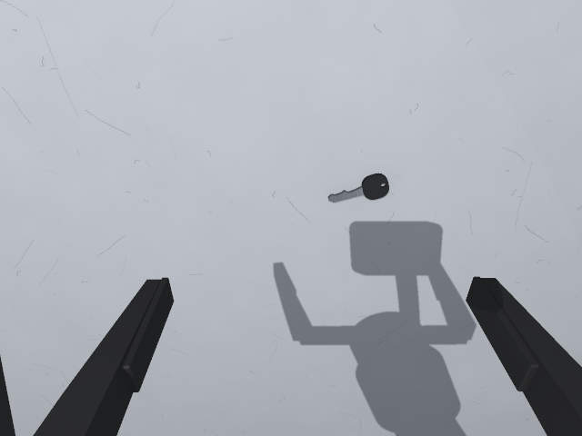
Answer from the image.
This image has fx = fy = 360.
How far from the camera would you say the key near (x=366, y=189) is? No need to be exact.
=> Approximately 10in.
Estimate the true distance between point (x=64, y=332) and the key near (x=366, y=189). No need to be exact.
=> Around 12in, point to point.
Point (x=279, y=50) is less than 10in from camera, true? Reply YES or NO.
=> YES
Depth of point (x=113, y=242) from the viewer? No need to be exact.
=> I'd say 11in.
Tell me how far it is between point (x=220, y=12) and point (x=366, y=230). No need to be exact.
=> Somewhere around 7in.
Estimate how far from the lens point (x=366, y=230) is. No need to be exact.
=> Close to 11in.
What's the distance from my viewpoint to point (x=355, y=129)? No need to be exact.
=> Roughly 9in.
